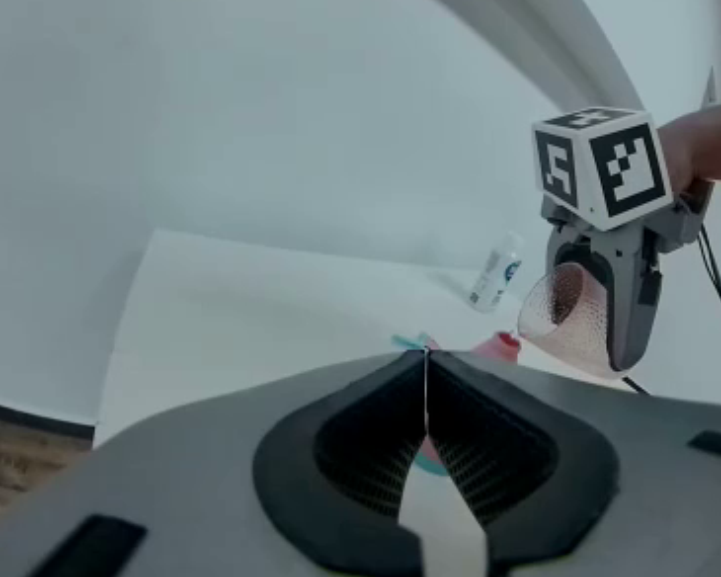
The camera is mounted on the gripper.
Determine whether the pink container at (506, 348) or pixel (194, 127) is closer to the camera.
Closer: the pink container at (506, 348)

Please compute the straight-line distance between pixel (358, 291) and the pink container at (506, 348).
12.8 inches or so.

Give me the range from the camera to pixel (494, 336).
9.9 inches or so.

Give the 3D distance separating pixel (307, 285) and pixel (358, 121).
Looks like 12.4 inches.

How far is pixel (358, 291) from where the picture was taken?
About 21.3 inches from the camera.

